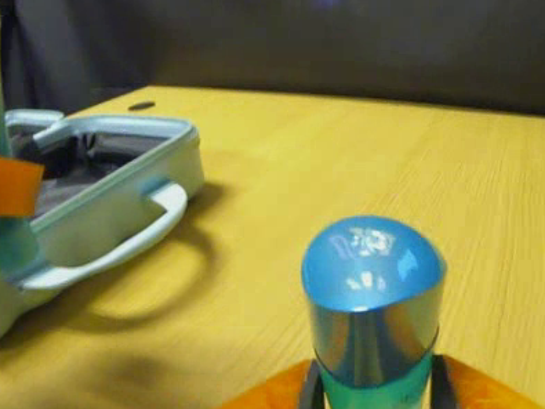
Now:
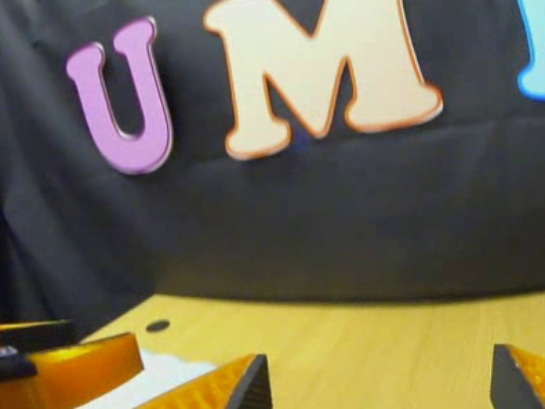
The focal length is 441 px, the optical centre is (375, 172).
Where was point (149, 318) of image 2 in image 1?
[134, 101]
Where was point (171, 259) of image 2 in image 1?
[175, 45]
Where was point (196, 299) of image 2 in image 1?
[190, 88]
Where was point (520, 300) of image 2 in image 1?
[543, 120]
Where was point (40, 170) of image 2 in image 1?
out of view
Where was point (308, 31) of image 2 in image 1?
out of view
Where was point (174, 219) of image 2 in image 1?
out of view
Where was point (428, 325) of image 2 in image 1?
[435, 120]
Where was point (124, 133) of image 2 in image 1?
out of view
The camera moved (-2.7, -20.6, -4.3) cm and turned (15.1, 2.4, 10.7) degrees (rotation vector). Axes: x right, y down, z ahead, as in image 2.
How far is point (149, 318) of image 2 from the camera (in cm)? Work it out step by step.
In image 1: (134, 101)
Lens distortion: too large to triangulate
Depth by eye ≈ 76.6 cm
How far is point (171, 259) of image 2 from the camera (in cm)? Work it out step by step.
In image 1: (175, 45)
Lens distortion: too large to triangulate
Depth by eye ≈ 81.9 cm
